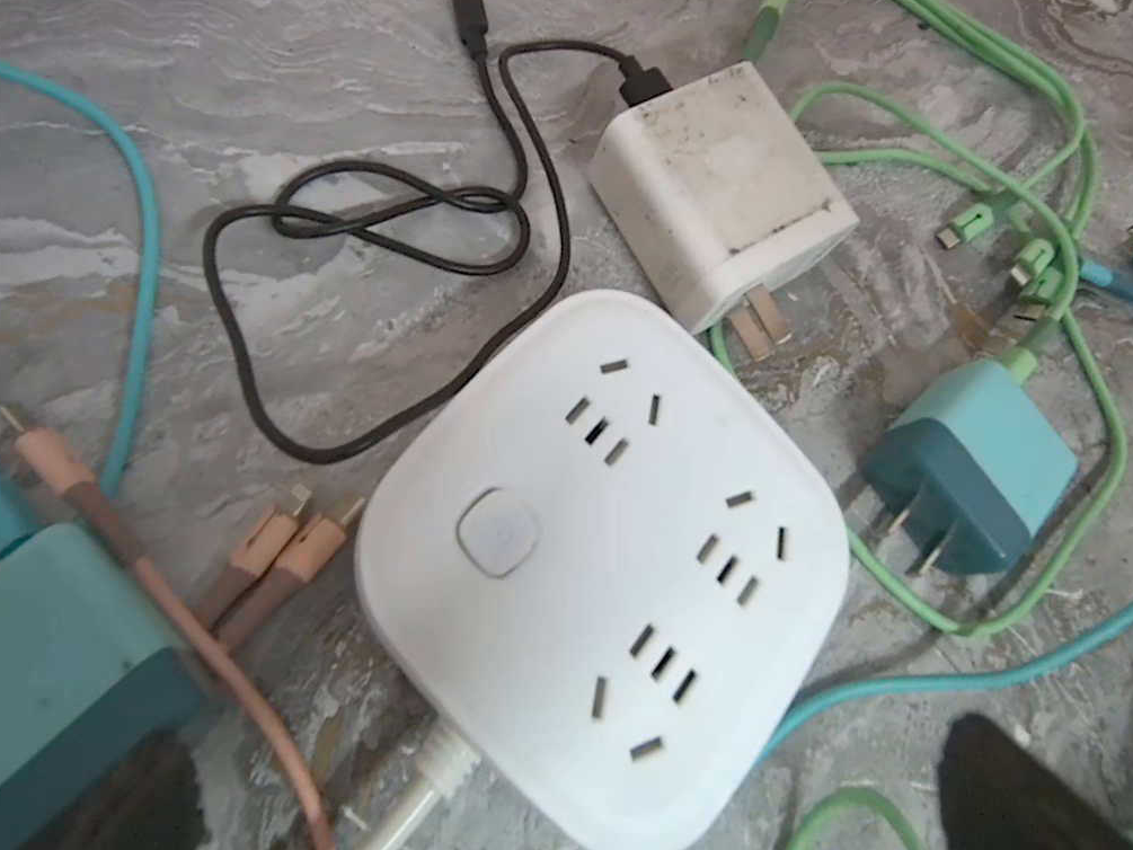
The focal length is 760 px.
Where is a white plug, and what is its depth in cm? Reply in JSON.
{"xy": [724, 206], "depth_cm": 20.3}
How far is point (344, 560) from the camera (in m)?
0.179
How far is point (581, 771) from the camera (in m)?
0.152
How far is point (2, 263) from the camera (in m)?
0.180
